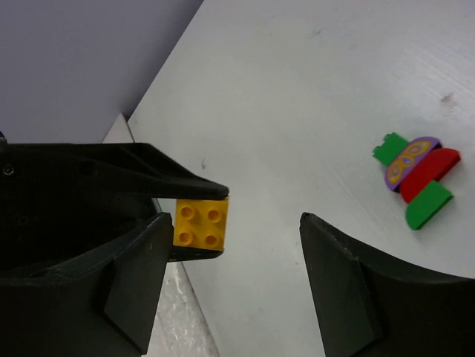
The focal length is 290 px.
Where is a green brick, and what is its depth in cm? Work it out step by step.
Position in the image: (434, 196)
Opposite edges: (407, 223), (443, 187)
Apparent size = √((443 − 407)² + (223 − 187)²) = 51 px
Real size ≈ 4.4 cm
Distance = focal length × real size / apparent size = 290 × 4.4 / 51 = 25.0 cm
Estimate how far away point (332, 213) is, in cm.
35.4
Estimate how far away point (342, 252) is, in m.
0.090
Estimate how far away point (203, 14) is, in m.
0.579
